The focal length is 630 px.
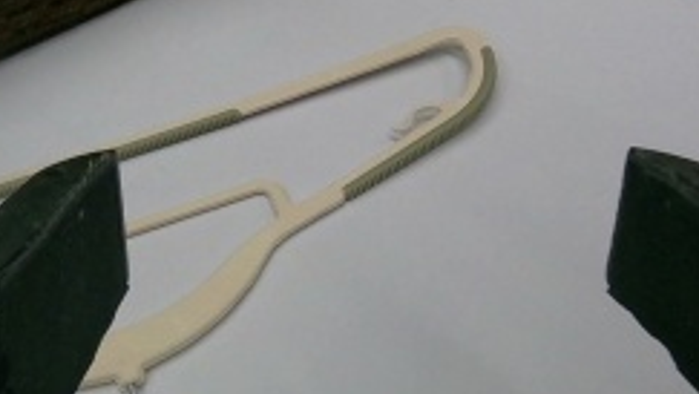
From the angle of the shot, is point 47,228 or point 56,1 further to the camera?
point 56,1

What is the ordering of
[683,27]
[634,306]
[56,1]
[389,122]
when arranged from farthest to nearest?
[56,1] > [683,27] > [389,122] > [634,306]

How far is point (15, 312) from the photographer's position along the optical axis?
6.6cm

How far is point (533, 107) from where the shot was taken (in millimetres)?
304

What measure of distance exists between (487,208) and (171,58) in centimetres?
20.3

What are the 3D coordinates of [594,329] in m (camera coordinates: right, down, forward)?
(0.083, 0.044, 0.222)

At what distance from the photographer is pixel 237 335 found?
228 mm

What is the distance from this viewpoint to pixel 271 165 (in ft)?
0.940

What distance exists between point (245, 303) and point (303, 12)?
21.0cm

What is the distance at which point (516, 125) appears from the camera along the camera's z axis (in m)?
0.296

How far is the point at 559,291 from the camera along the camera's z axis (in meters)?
0.232

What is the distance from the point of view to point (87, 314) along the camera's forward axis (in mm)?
85

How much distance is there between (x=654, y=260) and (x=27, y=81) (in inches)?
13.82

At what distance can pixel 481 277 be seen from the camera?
239 millimetres

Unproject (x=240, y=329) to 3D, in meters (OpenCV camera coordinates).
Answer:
(-0.040, 0.047, 0.229)

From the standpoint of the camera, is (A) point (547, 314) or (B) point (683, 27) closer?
(A) point (547, 314)

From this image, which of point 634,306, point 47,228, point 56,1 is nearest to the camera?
point 47,228

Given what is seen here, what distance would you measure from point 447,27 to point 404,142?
0.308 feet

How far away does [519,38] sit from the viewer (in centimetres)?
34.4

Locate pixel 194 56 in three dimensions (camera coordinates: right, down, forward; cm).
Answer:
(-9.0, -8.2, 35.3)

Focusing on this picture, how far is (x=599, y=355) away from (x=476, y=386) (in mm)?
43

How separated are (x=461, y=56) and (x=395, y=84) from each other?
4.3 cm
